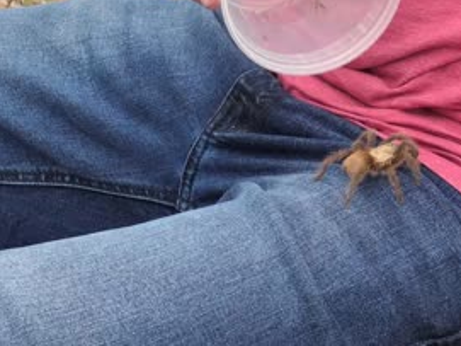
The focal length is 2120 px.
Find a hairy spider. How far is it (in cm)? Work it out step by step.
Pixel: (375, 161)
Edges: (317, 171), (417, 155)
Apparent span = √((417 - 317)² + (171 - 155)²) = 101 px
Actual span ≈ 6.5 cm
Depth = focal length × actual span / apparent span = 2120 × 6.5 / 101 = 136.4 cm
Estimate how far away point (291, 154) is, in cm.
142.7
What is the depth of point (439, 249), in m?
1.348
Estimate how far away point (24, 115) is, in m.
1.475
